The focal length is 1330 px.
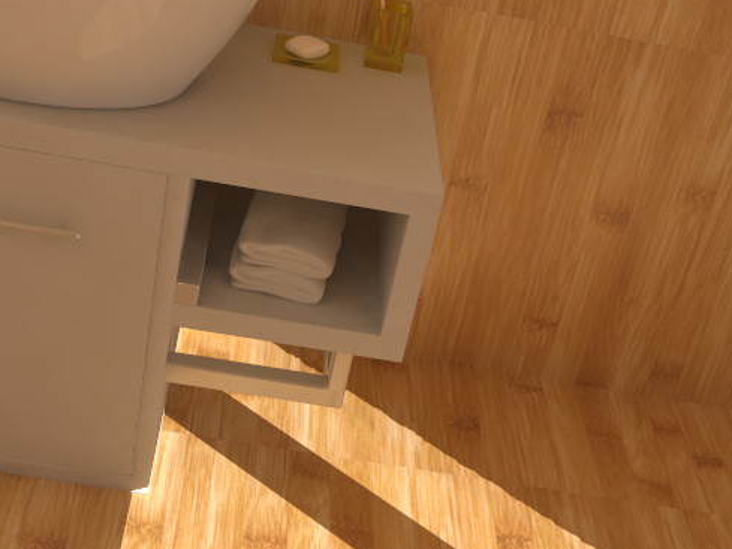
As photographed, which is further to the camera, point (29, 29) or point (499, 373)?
point (499, 373)

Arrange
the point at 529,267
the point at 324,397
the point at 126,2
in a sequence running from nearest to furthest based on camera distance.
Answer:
the point at 126,2, the point at 324,397, the point at 529,267

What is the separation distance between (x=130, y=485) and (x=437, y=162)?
0.66m

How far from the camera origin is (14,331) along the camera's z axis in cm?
183

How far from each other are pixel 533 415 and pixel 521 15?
70 cm

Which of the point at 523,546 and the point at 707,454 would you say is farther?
the point at 707,454

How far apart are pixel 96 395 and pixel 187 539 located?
0.81 feet

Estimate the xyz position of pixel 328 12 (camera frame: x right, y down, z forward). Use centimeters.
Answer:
(-6, -41, 213)

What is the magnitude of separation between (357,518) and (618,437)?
579mm

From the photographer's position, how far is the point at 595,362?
246 centimetres

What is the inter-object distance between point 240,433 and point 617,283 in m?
0.73

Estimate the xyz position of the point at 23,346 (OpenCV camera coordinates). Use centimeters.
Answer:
(-48, 10, 184)

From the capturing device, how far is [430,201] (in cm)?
174

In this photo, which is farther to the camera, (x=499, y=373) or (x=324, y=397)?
(x=499, y=373)

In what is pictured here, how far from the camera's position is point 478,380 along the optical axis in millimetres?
2431

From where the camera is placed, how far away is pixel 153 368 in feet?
6.12

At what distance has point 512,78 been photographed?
2.19m

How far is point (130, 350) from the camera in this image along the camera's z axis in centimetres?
185

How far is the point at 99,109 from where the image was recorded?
1.75 metres

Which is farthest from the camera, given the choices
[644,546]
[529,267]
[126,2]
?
[529,267]

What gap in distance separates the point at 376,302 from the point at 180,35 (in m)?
0.48

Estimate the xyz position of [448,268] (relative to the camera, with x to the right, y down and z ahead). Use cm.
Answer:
(15, -1, 236)

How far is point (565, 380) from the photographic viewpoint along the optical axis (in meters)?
2.48
